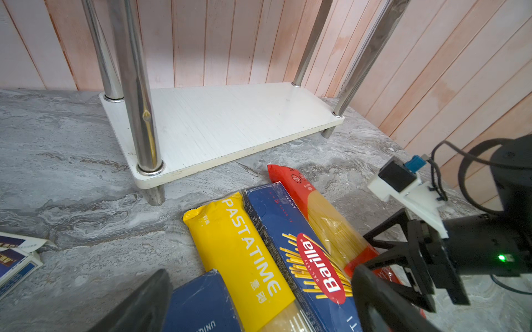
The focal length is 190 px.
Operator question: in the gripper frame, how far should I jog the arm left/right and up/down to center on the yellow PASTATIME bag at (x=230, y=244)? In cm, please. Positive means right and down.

-3.6, 9.0

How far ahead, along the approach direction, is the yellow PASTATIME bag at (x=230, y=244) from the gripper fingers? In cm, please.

10.5

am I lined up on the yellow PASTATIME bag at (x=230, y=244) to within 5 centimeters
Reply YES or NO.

NO.

